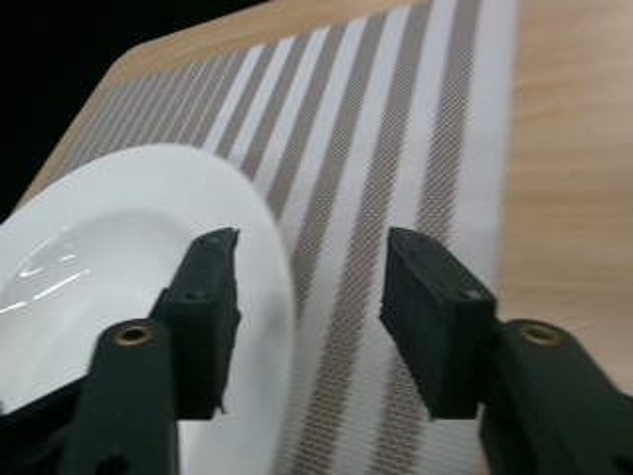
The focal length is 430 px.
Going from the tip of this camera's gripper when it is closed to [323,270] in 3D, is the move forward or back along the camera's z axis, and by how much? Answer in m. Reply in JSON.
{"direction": "forward", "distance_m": 0.045}

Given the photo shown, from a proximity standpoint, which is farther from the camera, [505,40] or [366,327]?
[505,40]

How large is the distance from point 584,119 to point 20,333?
0.247 meters

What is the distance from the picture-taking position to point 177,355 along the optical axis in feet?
0.234

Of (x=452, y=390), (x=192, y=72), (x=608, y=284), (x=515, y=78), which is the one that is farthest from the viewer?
(x=192, y=72)

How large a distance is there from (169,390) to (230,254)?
0.122 feet

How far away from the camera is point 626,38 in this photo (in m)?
0.159

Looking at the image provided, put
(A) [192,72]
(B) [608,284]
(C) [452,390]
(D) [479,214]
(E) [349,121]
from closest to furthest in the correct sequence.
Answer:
(C) [452,390]
(B) [608,284]
(D) [479,214]
(E) [349,121]
(A) [192,72]

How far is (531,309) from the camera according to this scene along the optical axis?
12.4 centimetres

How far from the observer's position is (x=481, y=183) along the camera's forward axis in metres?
0.151

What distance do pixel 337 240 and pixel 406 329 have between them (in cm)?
7.5

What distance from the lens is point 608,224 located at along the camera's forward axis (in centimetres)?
12.8

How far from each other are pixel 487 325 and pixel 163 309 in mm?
54

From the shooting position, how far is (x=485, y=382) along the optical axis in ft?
0.247

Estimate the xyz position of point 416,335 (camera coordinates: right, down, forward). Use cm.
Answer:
(1.9, 1.9, 8.6)

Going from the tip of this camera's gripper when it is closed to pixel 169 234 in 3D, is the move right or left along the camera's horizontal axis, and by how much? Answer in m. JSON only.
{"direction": "left", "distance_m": 0.061}

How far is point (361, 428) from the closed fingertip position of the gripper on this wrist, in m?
0.051

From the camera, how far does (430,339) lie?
0.262 feet

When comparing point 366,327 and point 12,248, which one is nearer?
point 366,327

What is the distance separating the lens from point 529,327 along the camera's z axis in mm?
74

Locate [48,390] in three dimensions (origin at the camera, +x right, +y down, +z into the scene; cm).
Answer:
(-11.8, 6.8, 17.8)

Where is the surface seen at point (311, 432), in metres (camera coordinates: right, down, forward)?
(-0.002, 0.058, 0.129)

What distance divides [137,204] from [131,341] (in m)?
0.134

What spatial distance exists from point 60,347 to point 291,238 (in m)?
0.120

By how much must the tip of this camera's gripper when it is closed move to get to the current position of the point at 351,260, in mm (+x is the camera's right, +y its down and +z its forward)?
(14, 2, 43)

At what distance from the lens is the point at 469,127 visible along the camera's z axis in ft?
0.543

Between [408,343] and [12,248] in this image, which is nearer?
[408,343]
